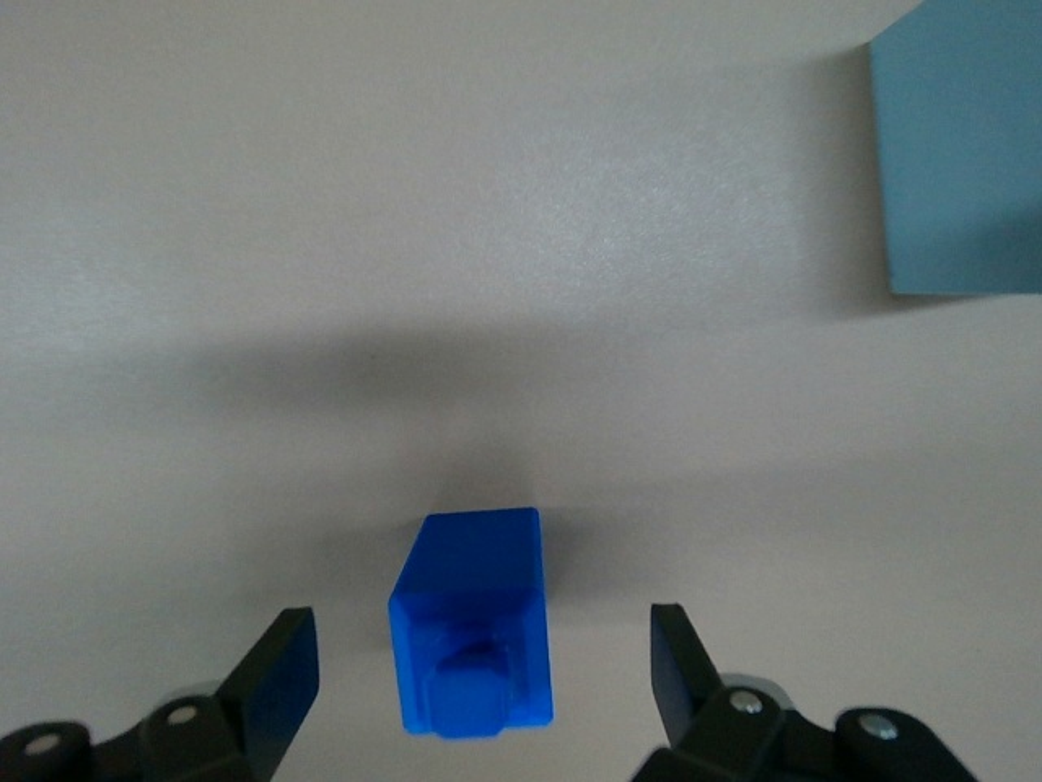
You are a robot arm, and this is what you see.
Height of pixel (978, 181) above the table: 5.3 cm.
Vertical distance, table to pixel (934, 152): 3.5 cm.
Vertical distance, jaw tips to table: 9.2 cm.
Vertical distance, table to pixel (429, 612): 6.9 cm.
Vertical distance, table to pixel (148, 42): 0.0 cm.
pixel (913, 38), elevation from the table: 3.0 cm.
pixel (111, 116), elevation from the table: 0.0 cm.
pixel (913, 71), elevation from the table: 2.9 cm.
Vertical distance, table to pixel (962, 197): 4.6 cm.
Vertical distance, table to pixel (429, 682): 7.6 cm.
